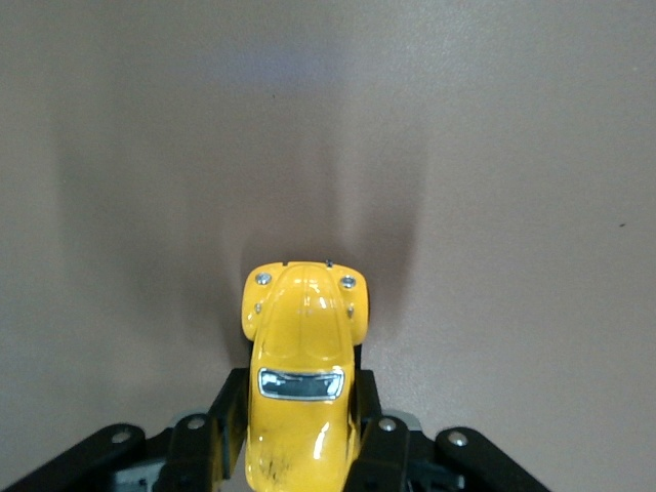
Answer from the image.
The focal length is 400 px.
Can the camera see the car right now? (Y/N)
Y
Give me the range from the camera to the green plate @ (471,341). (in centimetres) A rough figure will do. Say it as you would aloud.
not in this picture
